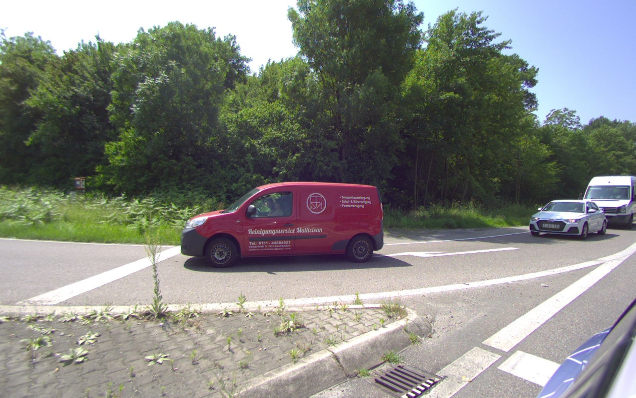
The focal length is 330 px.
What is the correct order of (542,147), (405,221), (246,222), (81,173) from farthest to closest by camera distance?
(542,147), (81,173), (405,221), (246,222)

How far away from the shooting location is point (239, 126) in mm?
18429

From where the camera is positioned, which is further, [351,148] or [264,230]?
[351,148]

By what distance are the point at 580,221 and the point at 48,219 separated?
19.8 metres

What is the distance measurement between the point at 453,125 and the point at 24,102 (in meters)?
27.9

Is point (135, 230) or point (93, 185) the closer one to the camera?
point (135, 230)

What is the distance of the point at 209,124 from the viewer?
650 inches

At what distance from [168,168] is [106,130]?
780 cm

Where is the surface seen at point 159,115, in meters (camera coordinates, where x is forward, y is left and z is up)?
(14.97, 7.02, 3.48)

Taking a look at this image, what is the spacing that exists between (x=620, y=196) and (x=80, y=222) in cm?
2361

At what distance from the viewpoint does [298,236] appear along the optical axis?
278 inches

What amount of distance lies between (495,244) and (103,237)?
12019mm

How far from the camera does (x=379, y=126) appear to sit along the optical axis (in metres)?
16.4

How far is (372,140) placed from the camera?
1692cm

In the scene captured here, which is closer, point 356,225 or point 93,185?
point 356,225

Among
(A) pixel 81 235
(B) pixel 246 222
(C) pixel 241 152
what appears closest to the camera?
(B) pixel 246 222

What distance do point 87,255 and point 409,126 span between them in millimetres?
20590

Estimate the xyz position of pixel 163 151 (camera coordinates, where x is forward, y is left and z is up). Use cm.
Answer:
(1532, 698, 196)

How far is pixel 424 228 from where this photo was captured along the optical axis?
48.7 feet

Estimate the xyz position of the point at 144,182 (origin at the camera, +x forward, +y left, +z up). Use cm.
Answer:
(1571, 807, 60)

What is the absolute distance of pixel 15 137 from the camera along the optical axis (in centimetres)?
2196

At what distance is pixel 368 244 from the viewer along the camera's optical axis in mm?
7539

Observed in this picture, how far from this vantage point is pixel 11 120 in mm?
21624
